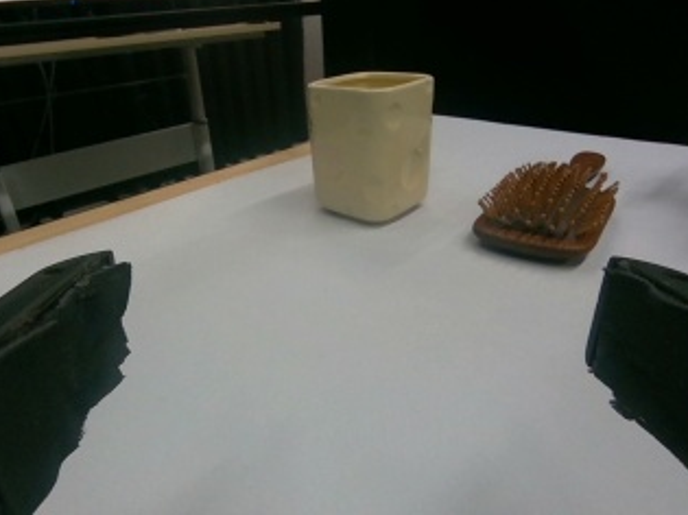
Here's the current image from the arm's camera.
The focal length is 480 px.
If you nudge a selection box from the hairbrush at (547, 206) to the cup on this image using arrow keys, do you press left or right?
Left
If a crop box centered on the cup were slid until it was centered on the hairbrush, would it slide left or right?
Right
